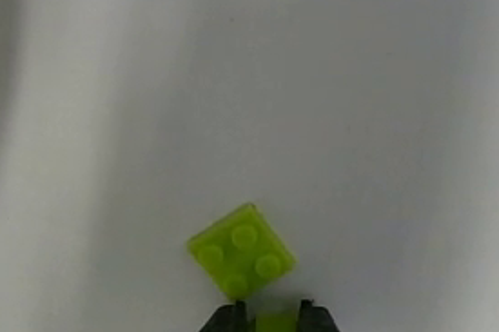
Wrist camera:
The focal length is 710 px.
Edge to edge, the lime-green lego at (245, 256) spans 1.6cm.
Judging by eye, the lime-green lego at (245, 256) is 14.2cm from the camera.
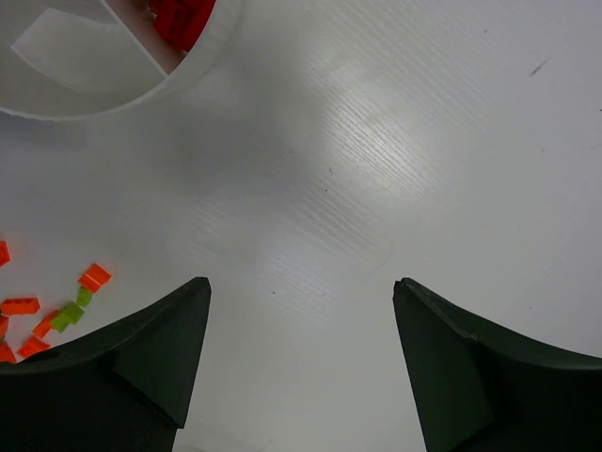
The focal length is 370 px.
Edge to edge, the orange lego at (97, 277) spans 1.9cm.
Judging by eye, the lime-green lego at (85, 296) is 28.0cm from the camera.
